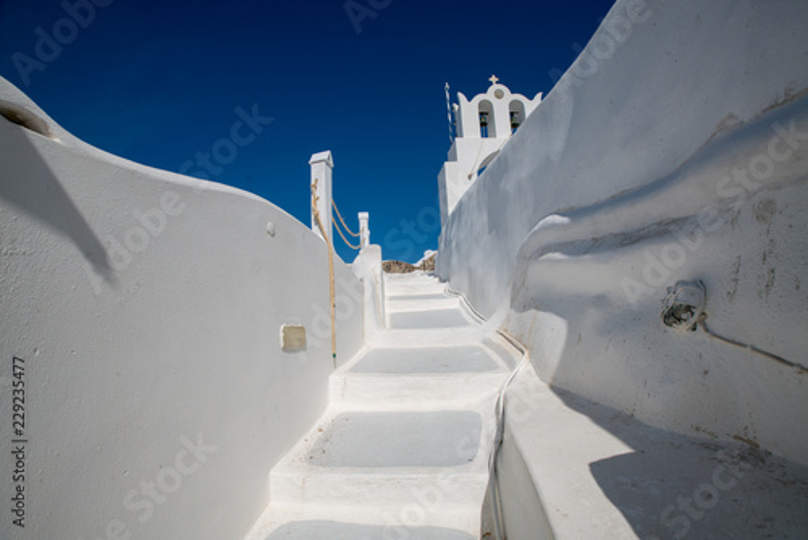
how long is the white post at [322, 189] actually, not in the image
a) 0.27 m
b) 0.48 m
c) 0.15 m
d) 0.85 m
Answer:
d
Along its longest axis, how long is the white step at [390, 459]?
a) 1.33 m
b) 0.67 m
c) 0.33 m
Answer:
a
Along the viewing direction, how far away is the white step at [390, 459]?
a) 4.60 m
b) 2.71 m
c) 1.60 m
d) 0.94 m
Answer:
b
